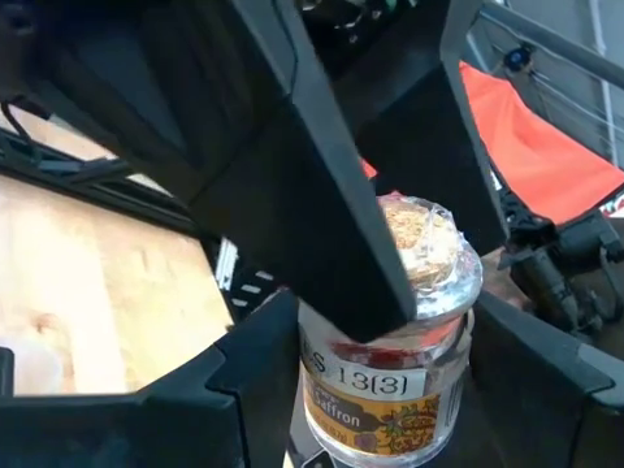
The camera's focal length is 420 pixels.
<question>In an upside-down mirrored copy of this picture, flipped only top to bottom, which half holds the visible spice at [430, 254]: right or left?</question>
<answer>right</answer>
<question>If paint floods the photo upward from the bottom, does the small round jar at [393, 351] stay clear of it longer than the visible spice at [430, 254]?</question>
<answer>no</answer>
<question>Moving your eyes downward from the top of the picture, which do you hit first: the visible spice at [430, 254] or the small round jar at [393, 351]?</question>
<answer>the visible spice</answer>
